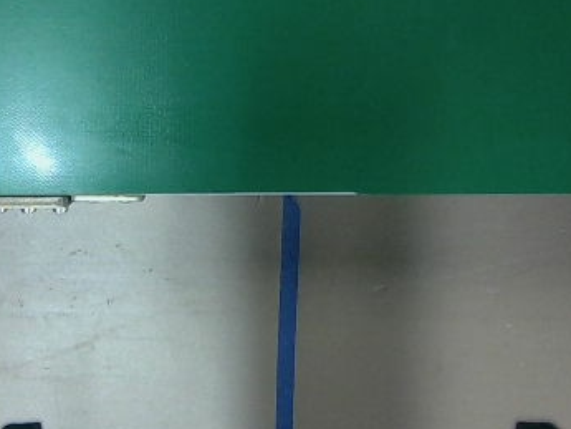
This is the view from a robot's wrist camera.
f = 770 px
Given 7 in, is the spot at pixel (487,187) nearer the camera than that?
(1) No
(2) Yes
(1)
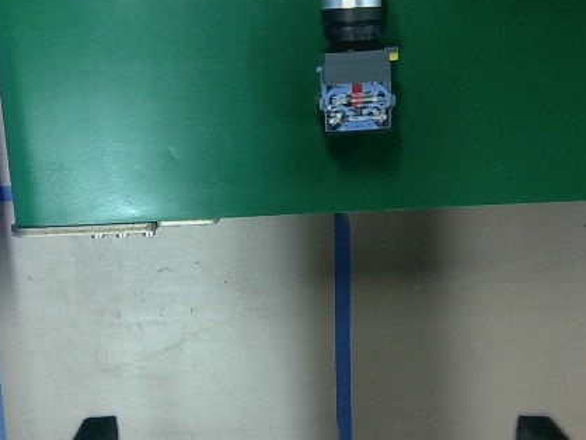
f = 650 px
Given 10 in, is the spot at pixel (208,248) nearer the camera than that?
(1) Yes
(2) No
(2)
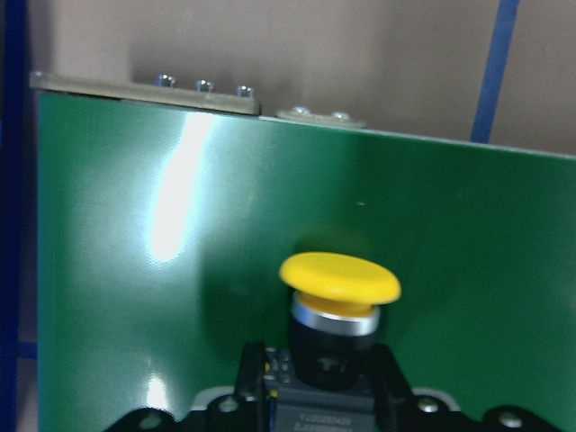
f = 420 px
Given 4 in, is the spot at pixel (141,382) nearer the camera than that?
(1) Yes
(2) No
(2)
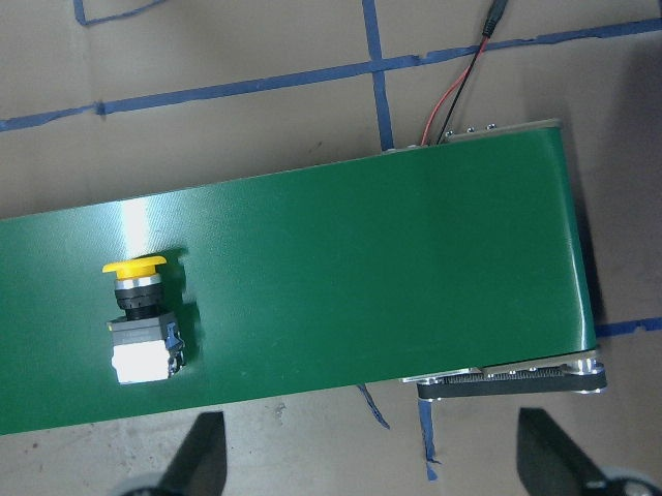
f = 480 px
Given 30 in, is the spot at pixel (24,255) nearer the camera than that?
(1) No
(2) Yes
(2)
